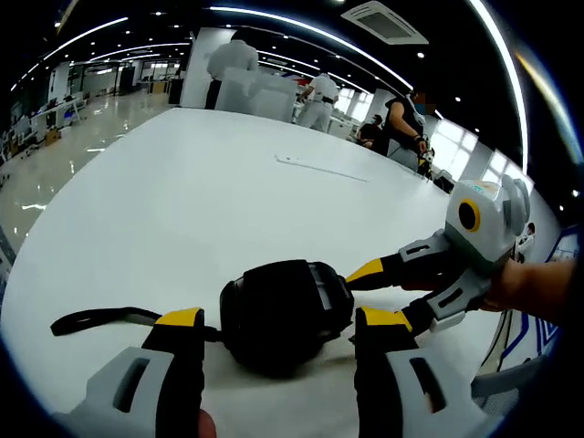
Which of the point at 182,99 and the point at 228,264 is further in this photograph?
the point at 182,99

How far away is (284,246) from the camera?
0.764 ft

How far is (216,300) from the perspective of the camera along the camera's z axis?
0.154 meters

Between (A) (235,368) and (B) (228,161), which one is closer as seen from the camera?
(A) (235,368)

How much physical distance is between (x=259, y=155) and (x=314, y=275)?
0.402 metres

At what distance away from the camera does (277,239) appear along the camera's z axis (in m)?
0.240

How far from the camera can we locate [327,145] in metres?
0.774

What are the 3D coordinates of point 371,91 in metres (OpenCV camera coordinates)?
(2.945, -4.602, 5.129)

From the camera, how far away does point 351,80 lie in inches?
196.71

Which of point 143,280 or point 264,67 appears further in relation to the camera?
point 264,67

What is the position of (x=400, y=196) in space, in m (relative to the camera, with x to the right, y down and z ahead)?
(0.376, -0.088, 0.563)

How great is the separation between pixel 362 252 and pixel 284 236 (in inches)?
4.79

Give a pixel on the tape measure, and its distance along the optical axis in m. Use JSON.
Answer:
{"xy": [285, 306], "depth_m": 0.089}

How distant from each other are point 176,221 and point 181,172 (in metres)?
0.132

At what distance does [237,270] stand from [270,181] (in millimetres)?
211

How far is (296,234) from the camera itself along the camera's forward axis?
0.259 metres

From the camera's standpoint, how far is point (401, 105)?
1.049 metres

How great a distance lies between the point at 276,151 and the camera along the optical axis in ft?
1.666
